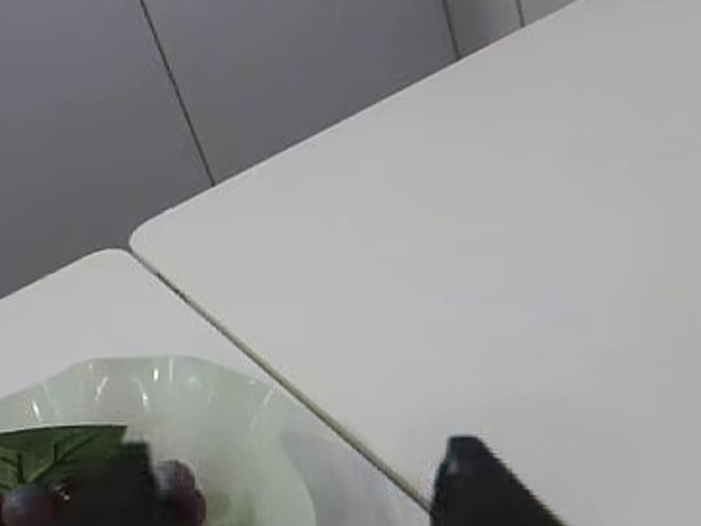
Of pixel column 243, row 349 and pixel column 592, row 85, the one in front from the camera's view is pixel column 243, row 349.
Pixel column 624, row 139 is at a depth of 63 centimetres.
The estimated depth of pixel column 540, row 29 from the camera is 87 centimetres.
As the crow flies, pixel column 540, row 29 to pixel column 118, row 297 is 46 centimetres.
